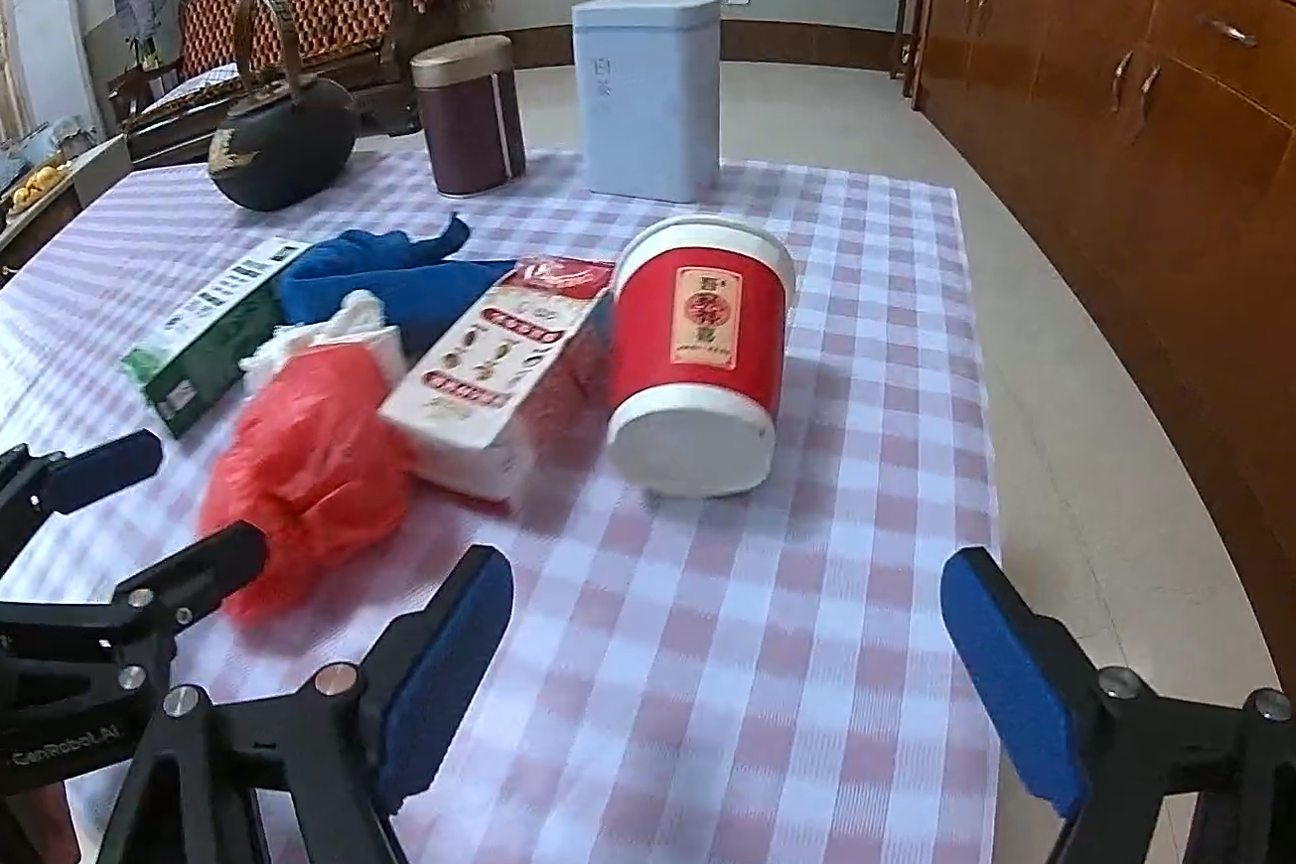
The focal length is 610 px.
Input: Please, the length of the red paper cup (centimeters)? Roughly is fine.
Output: 10
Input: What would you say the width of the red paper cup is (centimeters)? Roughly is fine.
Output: 6
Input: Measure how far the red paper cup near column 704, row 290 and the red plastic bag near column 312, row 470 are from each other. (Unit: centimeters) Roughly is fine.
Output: 14
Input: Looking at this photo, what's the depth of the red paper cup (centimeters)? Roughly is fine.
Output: 19
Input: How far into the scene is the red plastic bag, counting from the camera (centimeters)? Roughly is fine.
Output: 16
